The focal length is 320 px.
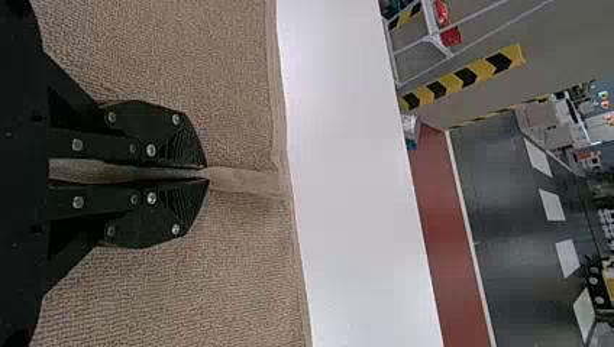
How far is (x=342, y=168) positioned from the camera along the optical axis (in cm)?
32.9

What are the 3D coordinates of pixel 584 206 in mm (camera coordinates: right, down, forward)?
(8339, 1037, 9532)

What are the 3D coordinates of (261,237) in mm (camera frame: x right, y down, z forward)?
(-38, 50, 238)

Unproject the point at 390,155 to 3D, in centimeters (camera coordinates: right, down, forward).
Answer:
(10.0, -2.2, 40.3)

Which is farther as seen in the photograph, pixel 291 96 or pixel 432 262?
pixel 432 262

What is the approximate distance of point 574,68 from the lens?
1915 millimetres

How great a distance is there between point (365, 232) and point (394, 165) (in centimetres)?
11.5

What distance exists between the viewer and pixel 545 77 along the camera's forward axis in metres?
1.990

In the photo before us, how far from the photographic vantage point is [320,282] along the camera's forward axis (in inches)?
10.56

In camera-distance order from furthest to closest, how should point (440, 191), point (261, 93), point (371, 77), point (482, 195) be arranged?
point (482, 195) > point (440, 191) > point (371, 77) > point (261, 93)

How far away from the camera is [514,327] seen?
115.17 inches

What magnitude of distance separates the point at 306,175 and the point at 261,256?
88mm

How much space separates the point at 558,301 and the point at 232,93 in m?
5.831

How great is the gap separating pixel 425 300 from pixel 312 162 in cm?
22.3

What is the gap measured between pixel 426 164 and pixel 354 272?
90.34 inches

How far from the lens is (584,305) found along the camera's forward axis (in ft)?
18.508

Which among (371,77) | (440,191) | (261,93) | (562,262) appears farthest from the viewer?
(562,262)

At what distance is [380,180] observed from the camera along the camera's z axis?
373 mm

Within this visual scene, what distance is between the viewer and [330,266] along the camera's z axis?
11.09 inches

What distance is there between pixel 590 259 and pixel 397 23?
29.331 ft

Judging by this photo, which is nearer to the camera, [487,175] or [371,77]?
[371,77]

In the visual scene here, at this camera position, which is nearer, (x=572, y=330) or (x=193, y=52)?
(x=193, y=52)

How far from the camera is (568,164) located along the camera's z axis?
9564 mm
